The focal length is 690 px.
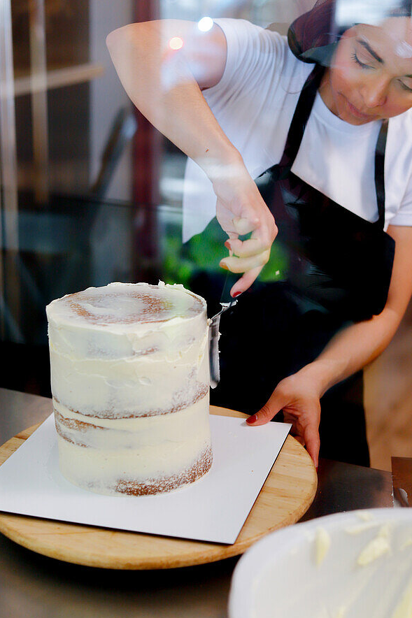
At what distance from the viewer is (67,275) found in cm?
119

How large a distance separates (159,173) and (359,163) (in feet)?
0.96

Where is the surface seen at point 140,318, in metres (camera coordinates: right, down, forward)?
(-0.07, 0.01, 0.71)

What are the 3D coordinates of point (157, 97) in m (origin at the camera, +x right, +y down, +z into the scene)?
(-0.07, -0.29, 0.94)

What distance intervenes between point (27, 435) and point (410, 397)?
0.49 m

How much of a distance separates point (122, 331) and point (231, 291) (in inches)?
12.1

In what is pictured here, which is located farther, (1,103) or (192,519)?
(1,103)

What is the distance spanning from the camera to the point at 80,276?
3.82 feet

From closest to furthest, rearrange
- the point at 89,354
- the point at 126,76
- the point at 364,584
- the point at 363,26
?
the point at 364,584 → the point at 89,354 → the point at 363,26 → the point at 126,76

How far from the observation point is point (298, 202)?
895 millimetres

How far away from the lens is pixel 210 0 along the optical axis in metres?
0.89

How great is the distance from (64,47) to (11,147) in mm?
231

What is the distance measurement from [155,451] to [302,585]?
9.1 inches

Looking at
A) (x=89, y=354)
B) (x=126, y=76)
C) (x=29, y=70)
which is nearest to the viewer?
(x=89, y=354)

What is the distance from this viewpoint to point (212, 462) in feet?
2.57

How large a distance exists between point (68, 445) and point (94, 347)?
128 mm

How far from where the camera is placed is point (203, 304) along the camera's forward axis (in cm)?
76

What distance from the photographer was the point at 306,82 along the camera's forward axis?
859 mm

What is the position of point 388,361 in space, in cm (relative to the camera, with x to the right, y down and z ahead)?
(24, 7, 90)

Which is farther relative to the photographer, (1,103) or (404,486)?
(1,103)

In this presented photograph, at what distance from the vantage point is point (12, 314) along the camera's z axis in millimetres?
1314

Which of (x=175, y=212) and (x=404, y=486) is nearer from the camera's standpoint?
(x=404, y=486)

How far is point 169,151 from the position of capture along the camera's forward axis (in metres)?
0.96
